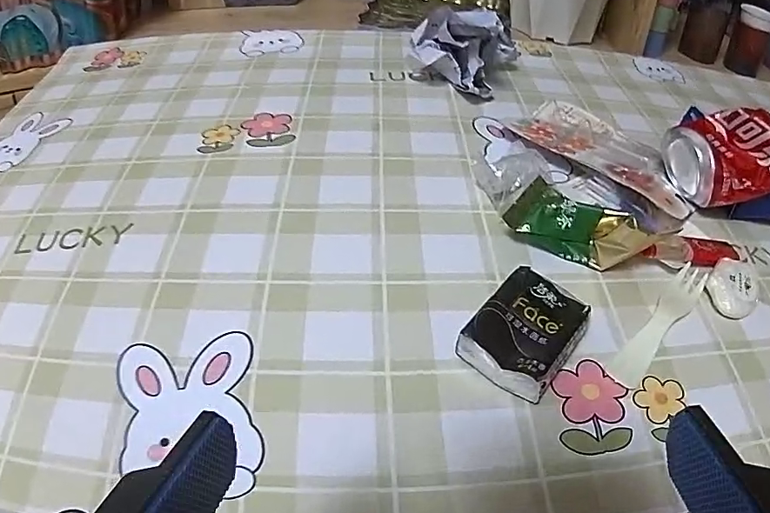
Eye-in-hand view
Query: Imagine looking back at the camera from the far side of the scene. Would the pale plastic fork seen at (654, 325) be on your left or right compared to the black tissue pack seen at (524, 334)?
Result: left
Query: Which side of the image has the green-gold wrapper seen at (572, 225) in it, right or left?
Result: right
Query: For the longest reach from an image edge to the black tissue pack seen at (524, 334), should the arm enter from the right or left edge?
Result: left
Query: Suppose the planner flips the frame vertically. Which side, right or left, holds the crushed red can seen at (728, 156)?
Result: right
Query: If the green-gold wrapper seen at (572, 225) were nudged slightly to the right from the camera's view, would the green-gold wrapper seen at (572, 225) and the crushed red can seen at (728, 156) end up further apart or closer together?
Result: closer together
